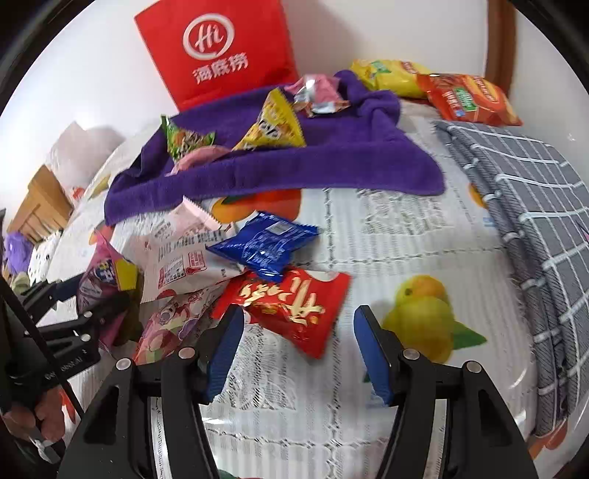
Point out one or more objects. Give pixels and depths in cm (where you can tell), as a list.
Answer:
- grey checked cloth (522, 192)
- yellow bag (386, 76): 25.4 cm
- blue packet (265, 247): 13.7 cm
- orange bag (467, 98)
- red packet (295, 306): 12.3 cm

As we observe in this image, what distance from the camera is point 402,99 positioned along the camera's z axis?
11.20 inches

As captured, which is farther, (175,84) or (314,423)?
(175,84)

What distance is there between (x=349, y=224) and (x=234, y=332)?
113 millimetres

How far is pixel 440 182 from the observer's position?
0.170 metres

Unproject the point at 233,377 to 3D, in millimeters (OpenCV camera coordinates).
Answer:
(-40, 78, 121)

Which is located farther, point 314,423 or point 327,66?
point 327,66

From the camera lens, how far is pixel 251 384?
0.117 meters

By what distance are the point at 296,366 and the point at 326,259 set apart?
0.074 m

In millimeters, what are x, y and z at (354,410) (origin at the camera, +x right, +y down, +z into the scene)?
(31, 88, 101)

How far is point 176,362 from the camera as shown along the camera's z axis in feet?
0.214

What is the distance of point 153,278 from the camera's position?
0.443 ft

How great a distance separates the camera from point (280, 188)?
0.192 m

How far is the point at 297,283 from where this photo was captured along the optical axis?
130 mm

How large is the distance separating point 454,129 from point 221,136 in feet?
0.974

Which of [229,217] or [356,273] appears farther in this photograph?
[229,217]

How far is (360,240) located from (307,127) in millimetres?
172

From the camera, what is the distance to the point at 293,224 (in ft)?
0.546
